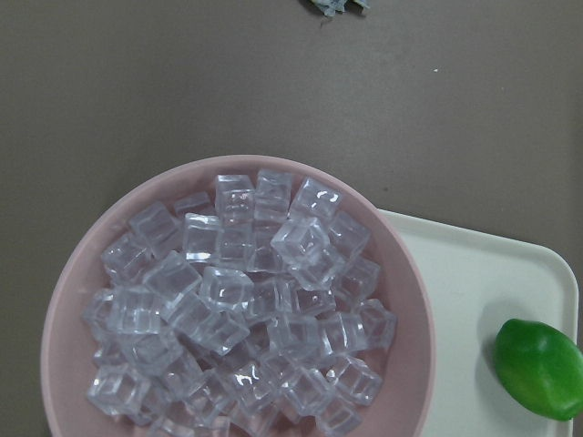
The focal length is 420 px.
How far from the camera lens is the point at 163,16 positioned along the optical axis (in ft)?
1.194

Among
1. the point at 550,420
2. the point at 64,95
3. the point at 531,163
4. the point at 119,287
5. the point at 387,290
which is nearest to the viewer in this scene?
the point at 119,287

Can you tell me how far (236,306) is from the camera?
9.85 inches

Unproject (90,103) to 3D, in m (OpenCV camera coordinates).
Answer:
(-0.164, -0.092, 0.341)

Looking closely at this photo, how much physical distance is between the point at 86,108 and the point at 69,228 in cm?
9.9

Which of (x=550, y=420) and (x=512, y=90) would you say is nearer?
(x=550, y=420)

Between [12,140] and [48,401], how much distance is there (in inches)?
8.75

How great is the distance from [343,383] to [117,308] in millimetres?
142

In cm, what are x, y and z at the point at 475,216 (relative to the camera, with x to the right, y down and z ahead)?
(15.1, -0.1, 34.9)

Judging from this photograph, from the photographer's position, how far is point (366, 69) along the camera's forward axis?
37.0cm

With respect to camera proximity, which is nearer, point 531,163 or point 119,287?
point 119,287

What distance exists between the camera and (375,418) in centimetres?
25.1

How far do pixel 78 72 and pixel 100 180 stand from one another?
9.6 cm

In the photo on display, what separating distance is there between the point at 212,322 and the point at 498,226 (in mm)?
246

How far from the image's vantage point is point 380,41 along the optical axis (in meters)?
0.377

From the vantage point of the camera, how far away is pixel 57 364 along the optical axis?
8.36 inches

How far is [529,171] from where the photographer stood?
1.188ft

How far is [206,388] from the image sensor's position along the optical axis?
0.257 metres

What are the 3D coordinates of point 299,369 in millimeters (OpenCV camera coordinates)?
(4, 92, 255)

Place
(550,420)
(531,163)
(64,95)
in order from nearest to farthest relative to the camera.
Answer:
(550,420) → (64,95) → (531,163)

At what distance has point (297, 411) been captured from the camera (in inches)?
9.79

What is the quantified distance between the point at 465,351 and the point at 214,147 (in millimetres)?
254

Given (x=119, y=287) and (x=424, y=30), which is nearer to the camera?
(x=119, y=287)
